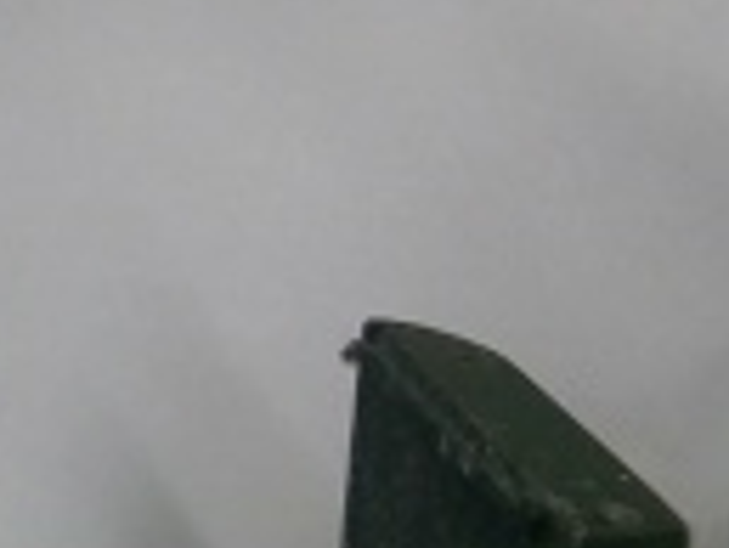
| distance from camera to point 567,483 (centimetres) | 8 |
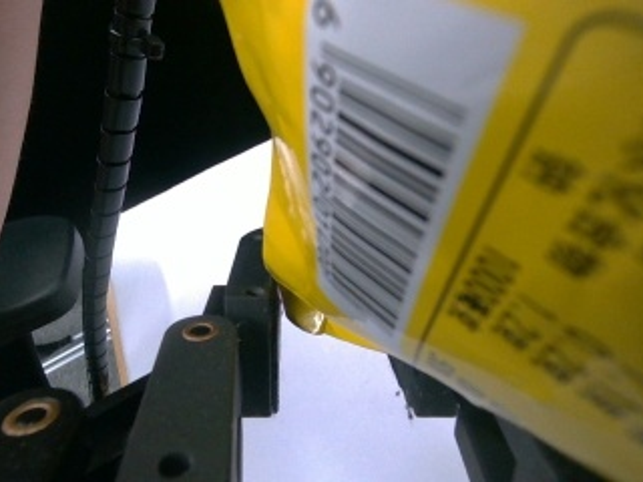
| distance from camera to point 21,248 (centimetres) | 23 |
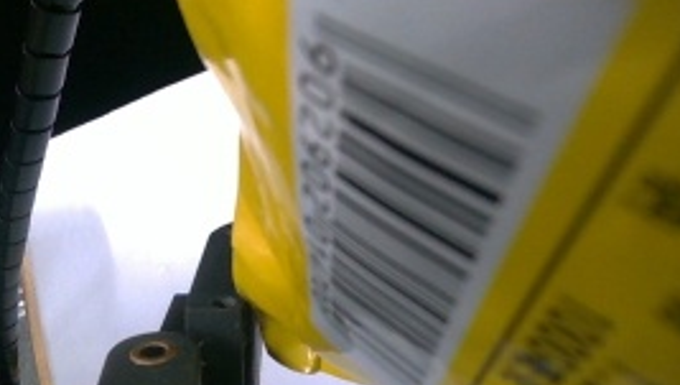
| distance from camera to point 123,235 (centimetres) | 27 |
